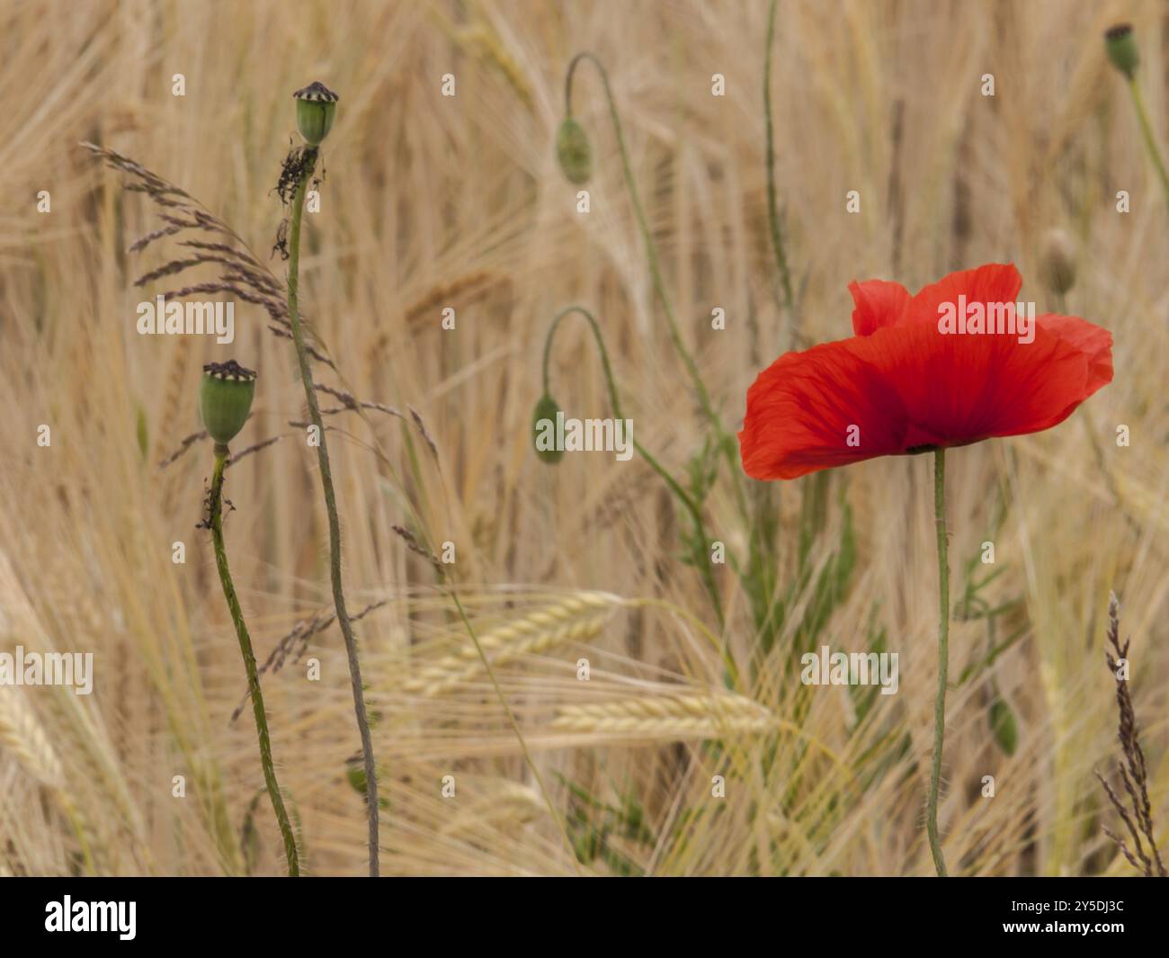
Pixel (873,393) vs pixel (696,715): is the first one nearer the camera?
yes

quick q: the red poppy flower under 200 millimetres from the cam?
no

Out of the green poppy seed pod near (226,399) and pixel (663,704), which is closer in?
the green poppy seed pod near (226,399)

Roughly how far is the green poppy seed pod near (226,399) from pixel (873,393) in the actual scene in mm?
129 millimetres

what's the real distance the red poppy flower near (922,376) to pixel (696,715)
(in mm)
146 millimetres

